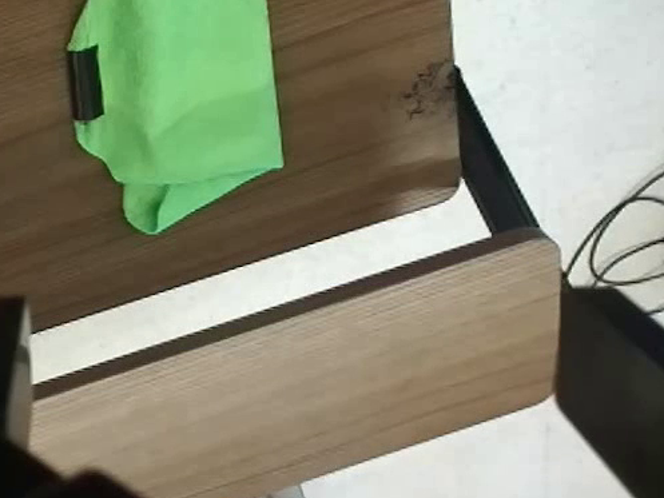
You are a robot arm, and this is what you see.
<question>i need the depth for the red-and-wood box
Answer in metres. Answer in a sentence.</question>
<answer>This image doesn't seem to have a red-and-wood box in it.</answer>
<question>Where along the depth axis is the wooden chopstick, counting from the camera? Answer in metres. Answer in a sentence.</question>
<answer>The camera can't see the wooden chopstick from here.</answer>
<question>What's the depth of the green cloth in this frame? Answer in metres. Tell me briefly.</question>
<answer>Approximately 0.60 m.</answer>
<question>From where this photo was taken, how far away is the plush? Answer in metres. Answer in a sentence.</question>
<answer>This photo doesn't show any plush.</answer>
